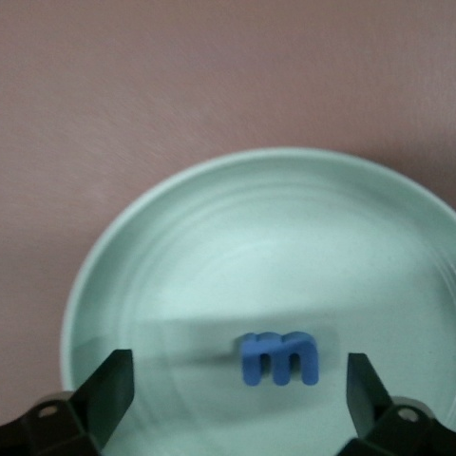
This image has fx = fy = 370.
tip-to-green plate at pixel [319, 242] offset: right 36 mm, then up 57 mm, then forward 11 mm
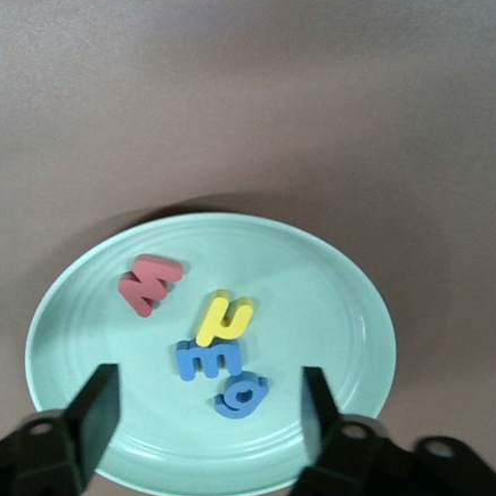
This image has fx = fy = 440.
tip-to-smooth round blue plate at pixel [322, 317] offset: right 58 mm, then up 6 mm, then forward 88 mm
